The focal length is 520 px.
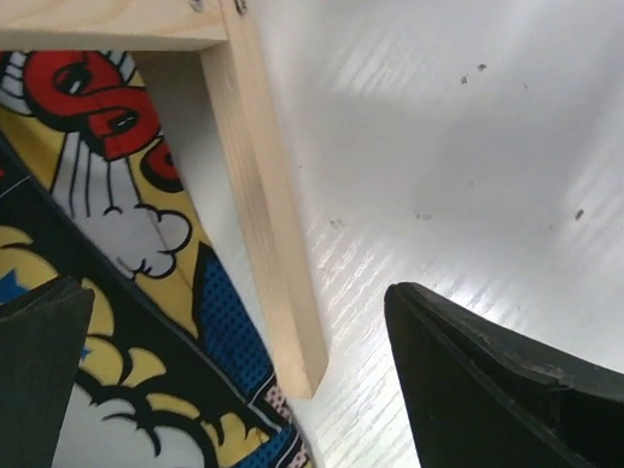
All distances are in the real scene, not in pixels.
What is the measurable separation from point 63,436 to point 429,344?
0.122m

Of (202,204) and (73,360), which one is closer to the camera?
(73,360)

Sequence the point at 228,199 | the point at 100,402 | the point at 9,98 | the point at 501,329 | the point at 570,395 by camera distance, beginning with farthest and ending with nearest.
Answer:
1. the point at 228,199
2. the point at 100,402
3. the point at 9,98
4. the point at 501,329
5. the point at 570,395

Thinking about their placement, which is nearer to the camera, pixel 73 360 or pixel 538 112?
pixel 73 360

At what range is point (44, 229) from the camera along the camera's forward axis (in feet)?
0.507

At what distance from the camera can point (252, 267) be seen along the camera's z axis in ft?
0.578

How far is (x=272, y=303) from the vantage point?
0.179m

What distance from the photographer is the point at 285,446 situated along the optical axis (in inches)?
8.29

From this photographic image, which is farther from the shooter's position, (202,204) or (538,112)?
(202,204)

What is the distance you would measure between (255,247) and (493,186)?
0.254 ft

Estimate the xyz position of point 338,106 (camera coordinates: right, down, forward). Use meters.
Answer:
(0.008, -0.042, 0.174)

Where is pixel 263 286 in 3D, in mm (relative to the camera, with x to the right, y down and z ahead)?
(-17, 18, 177)

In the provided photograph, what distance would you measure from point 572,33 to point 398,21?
4.7 cm

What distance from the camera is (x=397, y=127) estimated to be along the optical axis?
0.561 feet

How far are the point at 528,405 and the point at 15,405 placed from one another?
0.091 meters

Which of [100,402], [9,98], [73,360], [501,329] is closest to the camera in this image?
[501,329]

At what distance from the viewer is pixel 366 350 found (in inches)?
7.81

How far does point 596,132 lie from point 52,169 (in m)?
0.167

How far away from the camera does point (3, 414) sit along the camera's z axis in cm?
9.0

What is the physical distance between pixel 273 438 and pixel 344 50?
0.148m

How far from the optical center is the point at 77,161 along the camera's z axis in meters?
0.170

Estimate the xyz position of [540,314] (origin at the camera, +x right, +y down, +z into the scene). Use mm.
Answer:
(72, 26, 178)

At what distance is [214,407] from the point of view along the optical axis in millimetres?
190
